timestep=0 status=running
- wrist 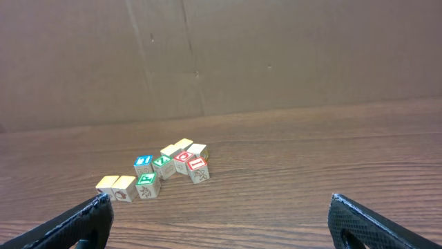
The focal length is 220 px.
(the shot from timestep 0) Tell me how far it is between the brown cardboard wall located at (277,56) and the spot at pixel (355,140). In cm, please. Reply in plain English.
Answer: The segment joining the brown cardboard wall located at (277,56) and the spot at pixel (355,140) has a length of 26.2 cm.
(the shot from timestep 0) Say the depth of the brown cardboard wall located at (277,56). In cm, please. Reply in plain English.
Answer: The distance between the lens and the brown cardboard wall located at (277,56) is 55.0 cm.
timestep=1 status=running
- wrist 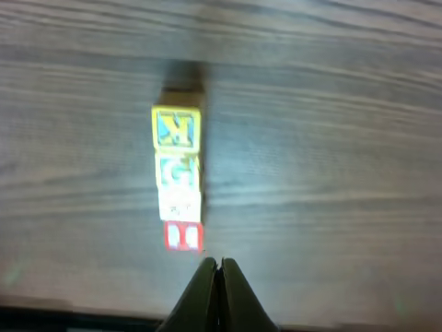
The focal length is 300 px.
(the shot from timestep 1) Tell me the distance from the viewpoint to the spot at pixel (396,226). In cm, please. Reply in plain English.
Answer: In camera coordinates, the spot at pixel (396,226) has a depth of 25.7 cm.
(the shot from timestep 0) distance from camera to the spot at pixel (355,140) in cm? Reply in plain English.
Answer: The spot at pixel (355,140) sits 42.7 cm from the camera.
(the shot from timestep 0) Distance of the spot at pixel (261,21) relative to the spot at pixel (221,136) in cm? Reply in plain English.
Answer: Taking depth into account, the spot at pixel (221,136) and the spot at pixel (261,21) are 28.3 cm apart.
